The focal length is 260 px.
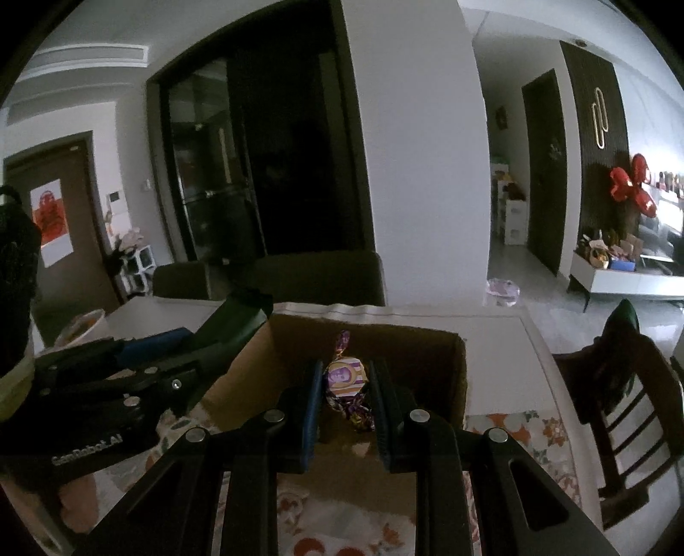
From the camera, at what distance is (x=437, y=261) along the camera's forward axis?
1293 millimetres

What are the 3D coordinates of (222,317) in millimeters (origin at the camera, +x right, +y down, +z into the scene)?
(-81, 15, 158)

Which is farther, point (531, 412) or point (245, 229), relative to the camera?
point (245, 229)

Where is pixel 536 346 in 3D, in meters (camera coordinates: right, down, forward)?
(0.353, 0.096, 0.389)

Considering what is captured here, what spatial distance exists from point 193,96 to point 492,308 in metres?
2.076

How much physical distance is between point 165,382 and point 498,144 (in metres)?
4.297

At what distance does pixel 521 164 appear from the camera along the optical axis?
99.09 inches

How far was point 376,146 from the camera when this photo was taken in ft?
3.566

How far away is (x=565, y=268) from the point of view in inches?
71.91

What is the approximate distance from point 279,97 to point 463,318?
1508mm

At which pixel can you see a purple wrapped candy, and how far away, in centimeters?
(344, 379), 11.1 centimeters

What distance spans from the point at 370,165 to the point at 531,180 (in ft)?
8.323

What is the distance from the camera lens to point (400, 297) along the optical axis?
1442 millimetres

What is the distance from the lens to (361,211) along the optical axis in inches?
51.96

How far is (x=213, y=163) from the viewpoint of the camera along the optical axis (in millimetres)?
1436

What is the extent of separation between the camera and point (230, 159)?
4.585ft

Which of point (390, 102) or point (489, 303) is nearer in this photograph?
point (390, 102)

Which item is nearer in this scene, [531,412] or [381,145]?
[531,412]
